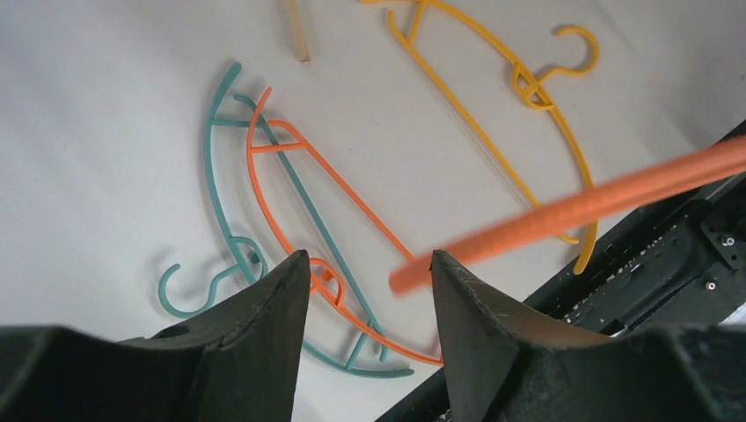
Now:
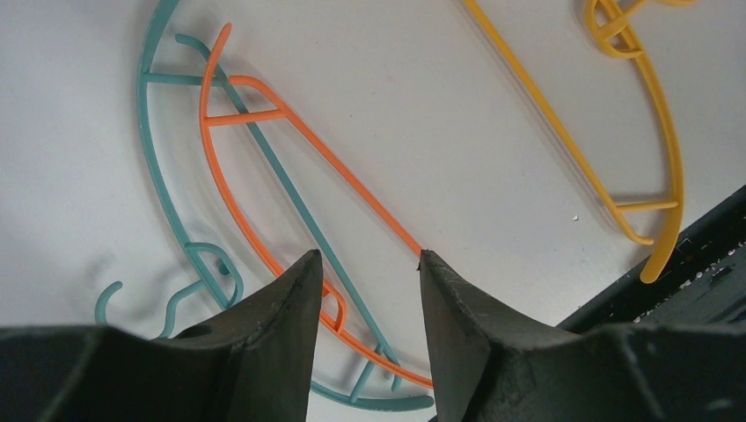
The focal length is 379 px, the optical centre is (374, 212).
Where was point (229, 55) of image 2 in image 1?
[268, 108]
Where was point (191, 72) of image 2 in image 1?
[241, 119]
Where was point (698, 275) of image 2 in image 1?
[620, 270]
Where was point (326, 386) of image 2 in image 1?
[327, 355]
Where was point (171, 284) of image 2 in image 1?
[213, 271]
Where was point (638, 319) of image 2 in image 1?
[576, 306]
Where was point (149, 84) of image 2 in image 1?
[213, 126]
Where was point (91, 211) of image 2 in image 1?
[162, 213]
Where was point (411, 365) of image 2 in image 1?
[394, 339]
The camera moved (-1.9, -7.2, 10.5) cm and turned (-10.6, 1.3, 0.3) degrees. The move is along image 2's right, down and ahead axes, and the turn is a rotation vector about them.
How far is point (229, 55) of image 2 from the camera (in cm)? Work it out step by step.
Match in image 1: (268, 108)
Lens distortion: small
Corrected for the turn = (268, 108) rotated by (10.6, -1.3, -0.3) degrees = (250, 27)
Parallax in y = 27 - 55 = -28 px
Pixels from centre = 27 - 212 = -185 px
Depth = (focal length · move down - pixels from centre · move ahead) / parallax = (379 · (-7.2) - (-185) · 10.5) / (-28) = (-2728.8 - (-1942.5)) / (-28) = -786.3 / (-28) = 28.1 cm
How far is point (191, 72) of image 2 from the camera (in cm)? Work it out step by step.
Match in image 1: (241, 119)
Lens distortion: small
Corrected for the turn = (241, 119) rotated by (10.6, -1.3, -0.3) degrees = (221, 40)
Parallax in y = 40 - 72 = -32 px
Pixels from centre = 40 - 212 = -172 px
Depth = (focal length · move down - pixels from centre · move ahead) / parallax = (379 · (-7.2) - (-172) · 10.5) / (-32) = (-2728.8 - (-1806)) / (-32) = -922.8 / (-32) = 28.8 cm
